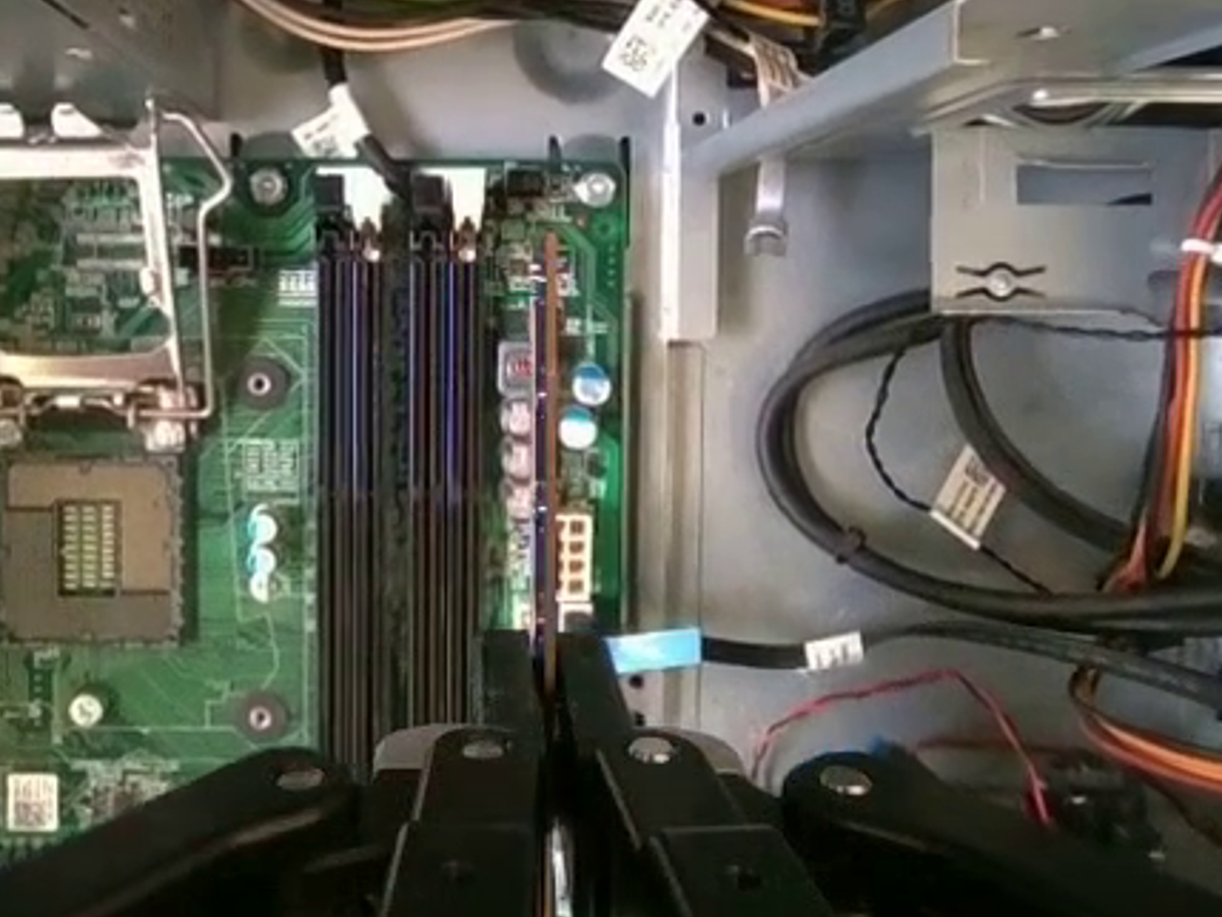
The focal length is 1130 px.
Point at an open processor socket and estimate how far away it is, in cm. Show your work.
Position in the image: (78, 551)
Edges: (1, 549), (180, 549)
Size in pixels = 180 - 1 = 179 px
True size ≈ 3.9 cm
Depth = focal length * true size / size in pixels = 1130 * 3.9 / 179 = 24.6 cm
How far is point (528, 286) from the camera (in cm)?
24.9
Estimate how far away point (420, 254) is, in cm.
24.1
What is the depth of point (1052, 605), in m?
0.235
